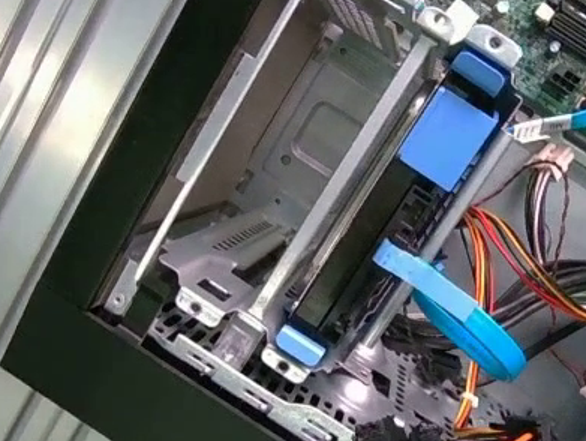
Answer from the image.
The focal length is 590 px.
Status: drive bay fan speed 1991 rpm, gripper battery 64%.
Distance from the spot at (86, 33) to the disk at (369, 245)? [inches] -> 10.2 in
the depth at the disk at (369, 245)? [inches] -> 7.7 in
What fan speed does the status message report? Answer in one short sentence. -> The drive bay fan speed is 1991 rpm.
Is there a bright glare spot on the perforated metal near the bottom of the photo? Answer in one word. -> Yes
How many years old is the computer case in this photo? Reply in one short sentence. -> The photo can't tell us how old the case is.
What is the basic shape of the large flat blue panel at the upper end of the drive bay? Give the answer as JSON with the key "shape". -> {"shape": "rectangle"}
